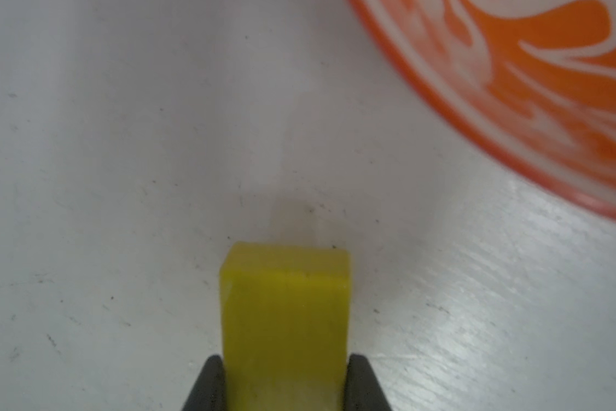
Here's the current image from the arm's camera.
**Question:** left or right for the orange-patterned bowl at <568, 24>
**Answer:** Right.

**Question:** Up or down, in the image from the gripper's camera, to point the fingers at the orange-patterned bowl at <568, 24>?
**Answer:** Up.

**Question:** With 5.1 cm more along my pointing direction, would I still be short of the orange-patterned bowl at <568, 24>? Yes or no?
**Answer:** No.

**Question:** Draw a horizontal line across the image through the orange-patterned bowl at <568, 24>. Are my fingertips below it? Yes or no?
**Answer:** Yes.

